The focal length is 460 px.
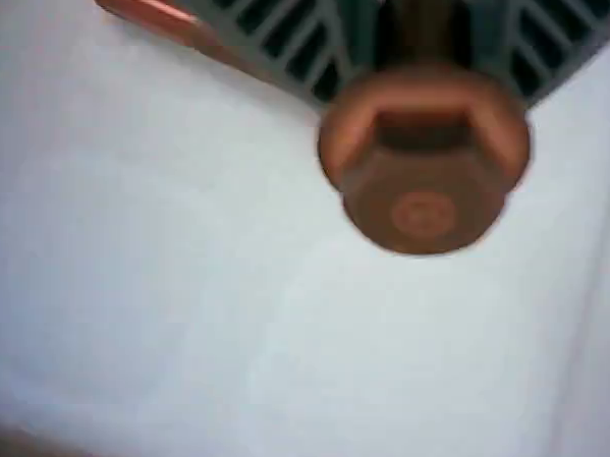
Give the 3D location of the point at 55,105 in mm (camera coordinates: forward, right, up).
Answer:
(205, -111, 55)

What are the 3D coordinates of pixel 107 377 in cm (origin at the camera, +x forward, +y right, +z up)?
(24.1, -10.3, -7.8)

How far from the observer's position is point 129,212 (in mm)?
217

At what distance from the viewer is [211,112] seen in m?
0.204

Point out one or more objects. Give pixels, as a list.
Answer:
- bolt (424, 175)

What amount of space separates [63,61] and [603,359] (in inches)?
11.58

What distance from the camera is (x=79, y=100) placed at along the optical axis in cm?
20.5

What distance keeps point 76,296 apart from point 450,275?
18.4 centimetres

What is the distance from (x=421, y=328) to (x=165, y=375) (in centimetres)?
13.4

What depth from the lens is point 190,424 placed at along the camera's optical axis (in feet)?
0.815

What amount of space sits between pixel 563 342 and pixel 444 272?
73 mm

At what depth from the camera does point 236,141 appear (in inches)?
8.16

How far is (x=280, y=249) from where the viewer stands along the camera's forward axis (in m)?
0.222

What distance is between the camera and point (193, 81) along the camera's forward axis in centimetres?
20.1

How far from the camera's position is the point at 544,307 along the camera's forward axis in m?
0.228
